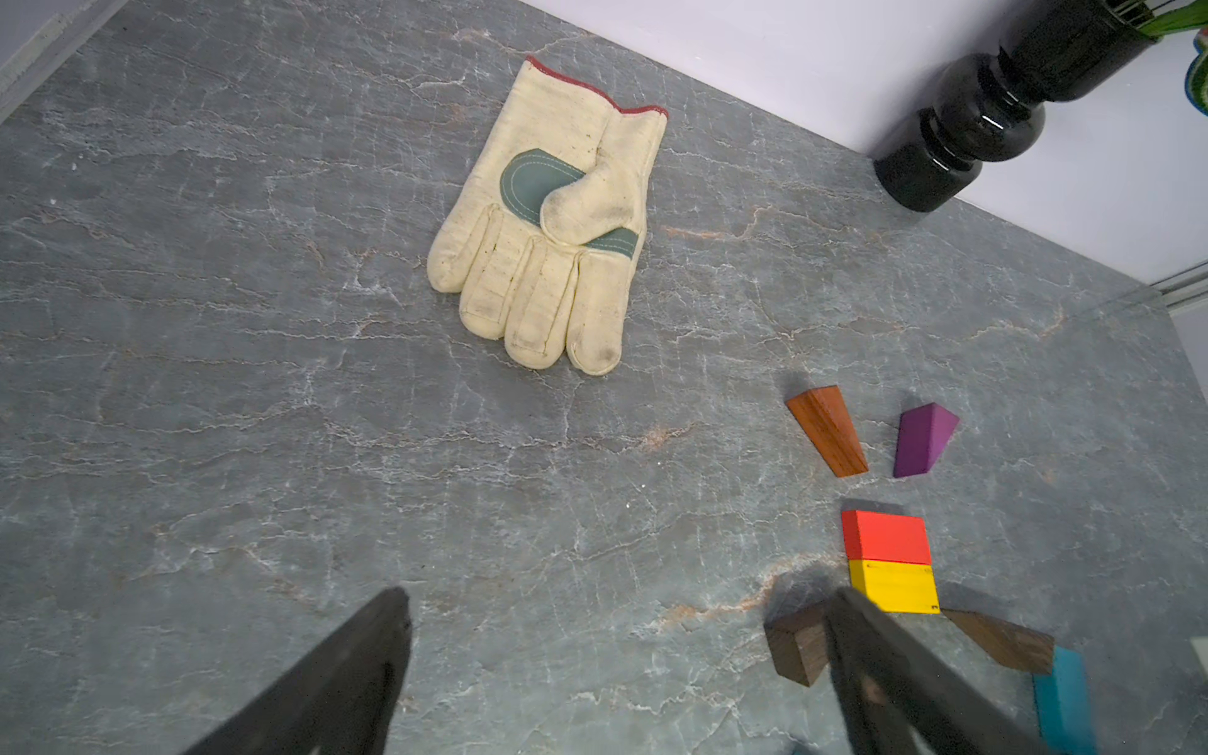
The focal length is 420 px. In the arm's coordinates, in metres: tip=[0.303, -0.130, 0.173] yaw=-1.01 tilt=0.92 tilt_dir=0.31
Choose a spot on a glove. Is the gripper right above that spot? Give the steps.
Glove: pixel (543, 231)
Going straight down, the gripper lands at: (521, 588)
Error right in the picture: about -0.003 m
Error up in the picture: about 0.219 m
Picture right, in the arm's axes = (cos(yaw), sin(yaw)) = (cos(-1.01), sin(-1.01)) = (0.532, -0.847)
Picture up, in the arm's axes = (-sin(yaw), cos(yaw)) = (0.847, 0.532)
Move = error right * picture right + error up * picture up = -0.003 * (0.532, -0.847) + 0.219 * (0.847, 0.532) = (0.184, 0.119) m
Target = tip + move = (0.303, -0.130) + (0.184, 0.119) = (0.487, -0.011) m
Length of the move = sqrt(0.184^2 + 0.119^2) = 0.219 m
Lined up (within 0.02 m)? 0.219 >= 0.02, so no
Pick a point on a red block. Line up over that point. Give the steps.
Red block: pixel (878, 536)
Going straight down, the gripper lands at: (521, 588)
Error right in the picture: about 0.239 m
Error up in the picture: about 0.027 m
Picture right, in the arm's axes = (cos(yaw), sin(yaw)) = (cos(-1.01), sin(-1.01)) = (0.532, -0.847)
Picture up, in the arm's axes = (-sin(yaw), cos(yaw)) = (0.847, 0.532)
Move = error right * picture right + error up * picture up = 0.239 * (0.532, -0.847) + 0.027 * (0.847, 0.532) = (0.150, -0.188) m
Target = tip + move = (0.303, -0.130) + (0.150, -0.188) = (0.453, -0.318) m
Length of the move = sqrt(0.150^2 + (-0.188)^2) = 0.241 m
Lined up before the move (within 0.02 m)? 0.241 >= 0.02, so no
